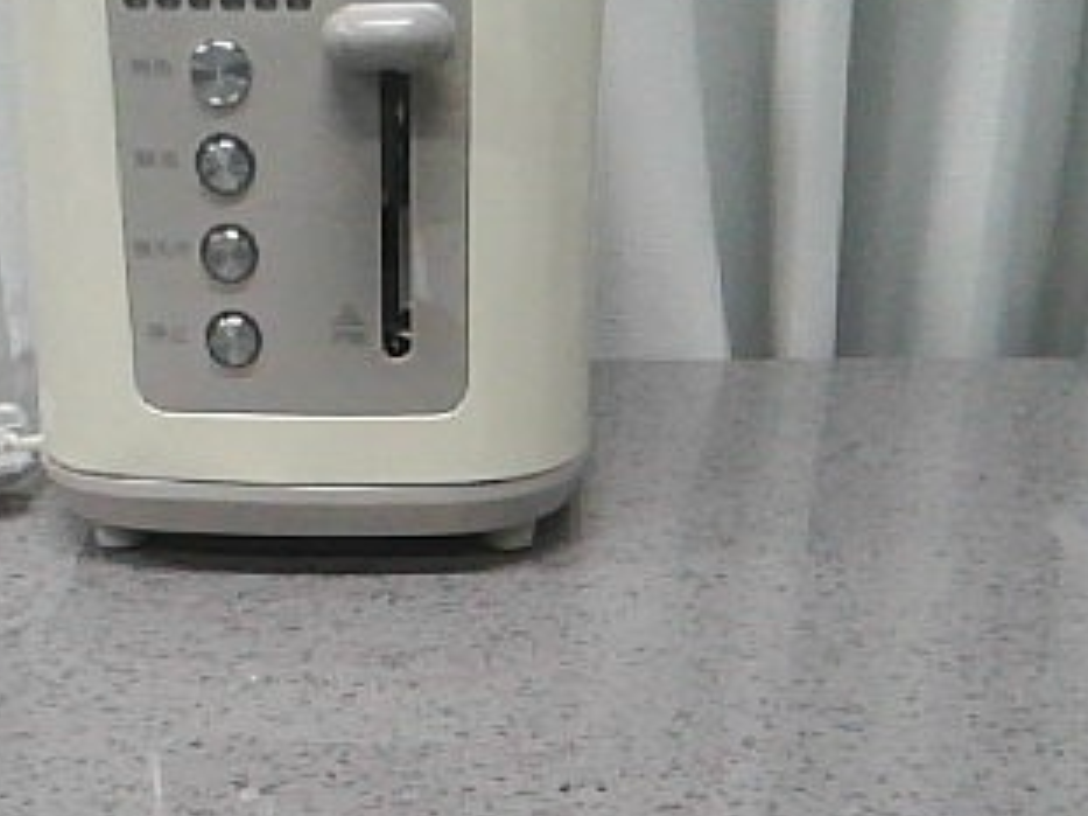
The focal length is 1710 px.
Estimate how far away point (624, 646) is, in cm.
40.6
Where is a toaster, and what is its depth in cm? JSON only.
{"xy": [313, 103], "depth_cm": 39.8}
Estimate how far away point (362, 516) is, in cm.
43.9
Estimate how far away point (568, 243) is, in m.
0.426
